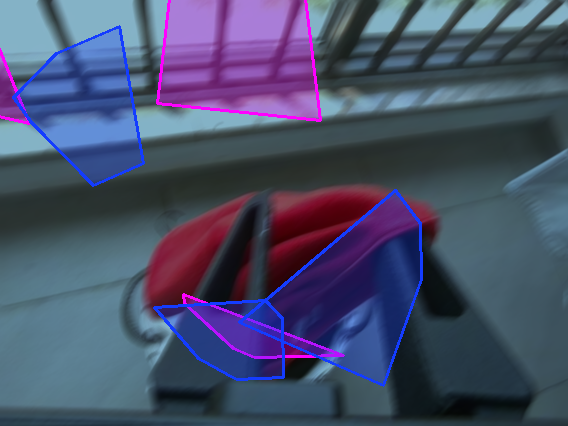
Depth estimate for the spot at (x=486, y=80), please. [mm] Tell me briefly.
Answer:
Maybe 1104 mm.
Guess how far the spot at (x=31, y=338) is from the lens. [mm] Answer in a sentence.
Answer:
That's 908 mm.
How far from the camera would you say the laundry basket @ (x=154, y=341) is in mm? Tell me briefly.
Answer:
About 652 mm from the camera.
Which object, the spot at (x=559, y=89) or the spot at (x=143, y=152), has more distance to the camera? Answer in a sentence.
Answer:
The spot at (x=559, y=89) is deeper.
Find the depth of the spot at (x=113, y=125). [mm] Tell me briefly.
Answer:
Roughly 815 mm from the viewpoint.
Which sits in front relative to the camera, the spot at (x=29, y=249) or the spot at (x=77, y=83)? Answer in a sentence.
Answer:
The spot at (x=77, y=83) is nearer the lens.
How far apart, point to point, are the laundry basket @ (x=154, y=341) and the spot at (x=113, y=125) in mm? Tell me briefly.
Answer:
roughly 458 mm
